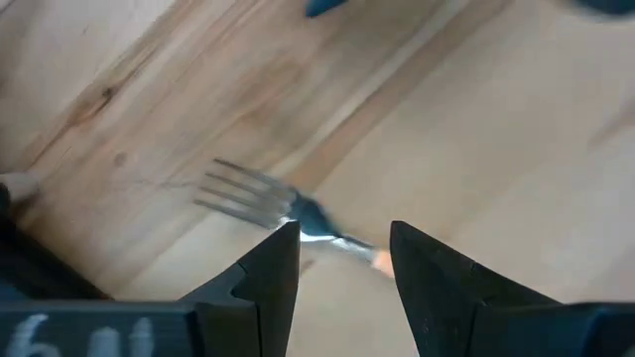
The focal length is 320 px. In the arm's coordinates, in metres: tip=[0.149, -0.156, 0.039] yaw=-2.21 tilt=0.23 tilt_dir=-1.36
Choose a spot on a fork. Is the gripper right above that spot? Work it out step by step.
Fork: at (274, 204)
Spot straight below the gripper: (324, 202)
Gap right in the picture: about -0.025 m
Gap up in the picture: about 0.000 m
Picture right, in the arm's axes = (cos(yaw), sin(yaw)) = (cos(-2.21), sin(-2.21)) = (-0.597, -0.803)
Picture up, in the arm's axes = (-sin(yaw), cos(yaw)) = (0.803, -0.597)
Move = gap right * picture right + gap up * picture up = -0.025 * (-0.597, -0.803) + 0.000 * (0.803, -0.597) = (0.015, 0.020) m
Target = tip + move = (0.149, -0.156) + (0.015, 0.020) = (0.164, -0.136) m
Length of the move = sqrt(0.015^2 + 0.020^2) = 0.025 m
Lined up (within 0.02 m)? 0.025 >= 0.02, so no
